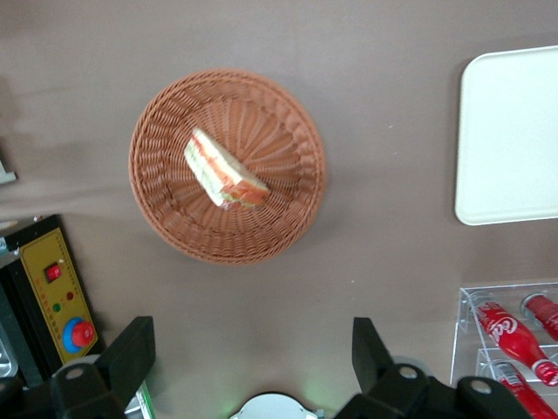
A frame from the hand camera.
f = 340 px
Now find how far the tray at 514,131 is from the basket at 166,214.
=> 56.5 centimetres
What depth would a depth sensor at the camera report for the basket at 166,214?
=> 54.5 centimetres
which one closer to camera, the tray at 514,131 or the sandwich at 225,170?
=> The sandwich
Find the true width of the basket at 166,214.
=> 29.0 centimetres
